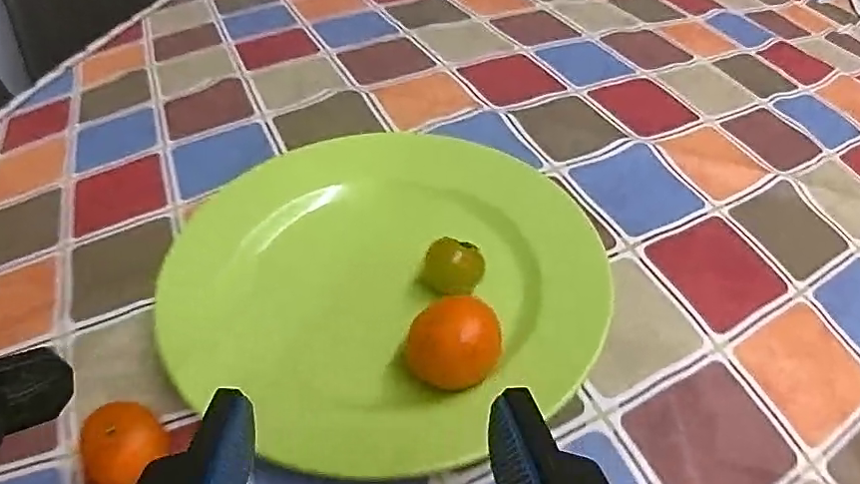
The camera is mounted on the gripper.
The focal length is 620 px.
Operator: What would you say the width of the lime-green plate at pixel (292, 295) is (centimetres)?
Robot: ~21.3 cm
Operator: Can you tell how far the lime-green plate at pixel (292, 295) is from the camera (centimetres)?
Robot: ~30.3 cm
